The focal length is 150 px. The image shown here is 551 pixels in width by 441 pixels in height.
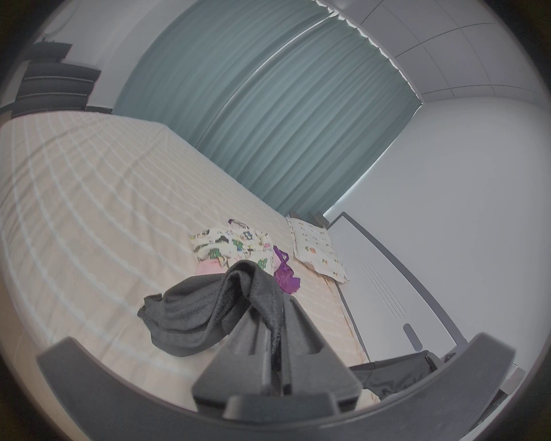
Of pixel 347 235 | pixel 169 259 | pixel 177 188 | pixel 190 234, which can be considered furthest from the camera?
pixel 347 235

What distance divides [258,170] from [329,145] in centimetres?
84.3

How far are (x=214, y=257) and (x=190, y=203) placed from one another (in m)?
0.315

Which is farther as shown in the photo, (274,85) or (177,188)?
(274,85)

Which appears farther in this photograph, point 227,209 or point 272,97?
point 272,97

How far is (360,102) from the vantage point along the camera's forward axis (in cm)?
126.8

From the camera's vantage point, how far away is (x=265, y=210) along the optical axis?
1.244 metres

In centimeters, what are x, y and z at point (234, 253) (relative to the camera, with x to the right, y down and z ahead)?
(-12.0, 10.0, 43.7)

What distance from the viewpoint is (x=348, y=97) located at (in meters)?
1.257

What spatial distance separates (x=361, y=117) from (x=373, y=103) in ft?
0.915

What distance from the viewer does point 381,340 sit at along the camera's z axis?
513 mm

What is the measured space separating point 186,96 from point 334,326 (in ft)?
7.858

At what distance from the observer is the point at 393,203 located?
3.326ft

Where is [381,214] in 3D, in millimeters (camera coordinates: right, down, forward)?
(889, -52, 1071)

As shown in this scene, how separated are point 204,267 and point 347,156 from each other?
5.907 feet

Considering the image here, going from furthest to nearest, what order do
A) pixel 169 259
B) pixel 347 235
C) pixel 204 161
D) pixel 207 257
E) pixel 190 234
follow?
pixel 347 235
pixel 204 161
pixel 190 234
pixel 207 257
pixel 169 259

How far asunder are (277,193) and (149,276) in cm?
157.3

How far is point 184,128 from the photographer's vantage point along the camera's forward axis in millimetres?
1370

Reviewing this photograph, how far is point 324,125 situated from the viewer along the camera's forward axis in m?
1.406

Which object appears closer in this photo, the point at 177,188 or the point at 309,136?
the point at 177,188

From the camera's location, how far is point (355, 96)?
1245 millimetres

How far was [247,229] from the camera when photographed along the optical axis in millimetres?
583

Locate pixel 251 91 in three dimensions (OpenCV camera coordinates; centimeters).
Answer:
(-23.5, -135.3, 125.1)
